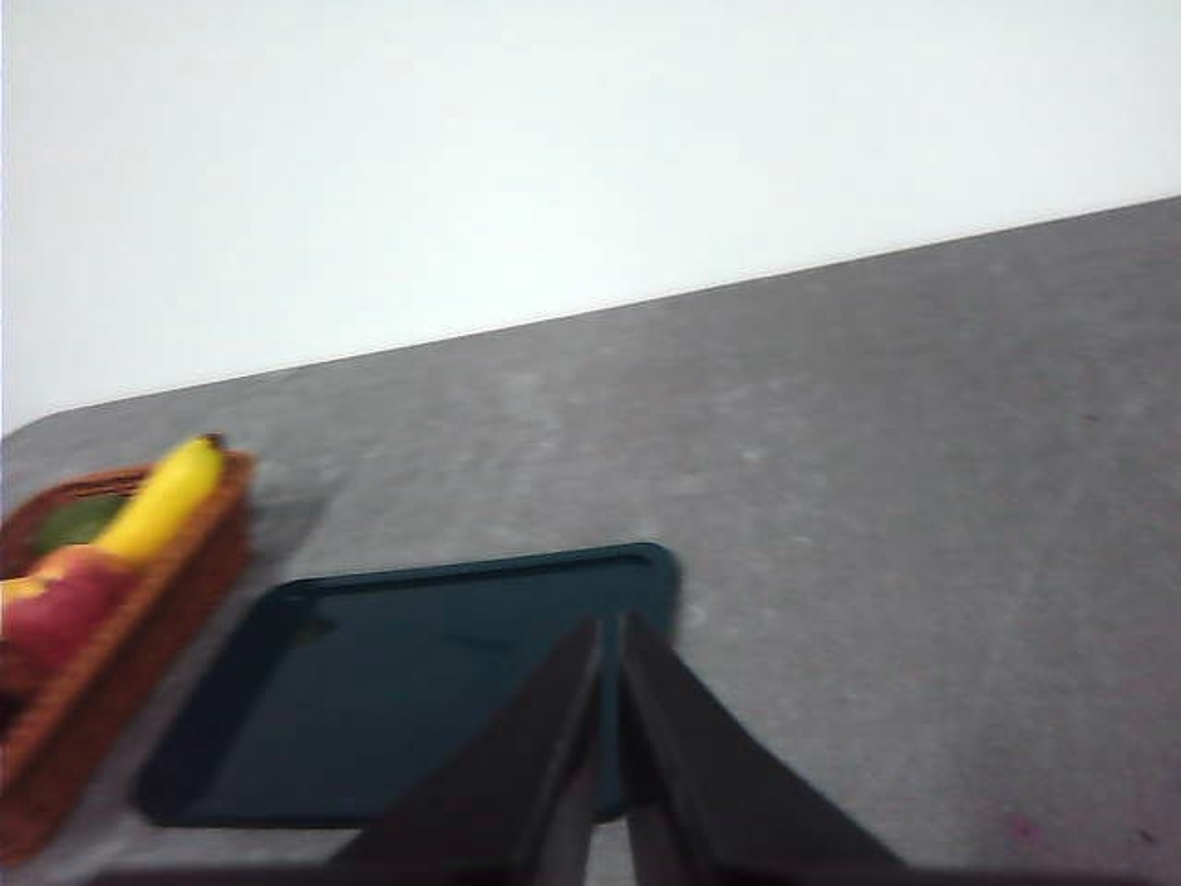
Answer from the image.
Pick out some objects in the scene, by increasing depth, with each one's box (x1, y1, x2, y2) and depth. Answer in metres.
brown wicker basket: [0, 450, 255, 864]; 0.414 m
black tray: [135, 543, 677, 827]; 0.433 m
red apple: [0, 545, 135, 670]; 0.463 m
yellow banana: [92, 436, 225, 567]; 0.525 m
green avocado: [33, 493, 127, 556]; 0.579 m

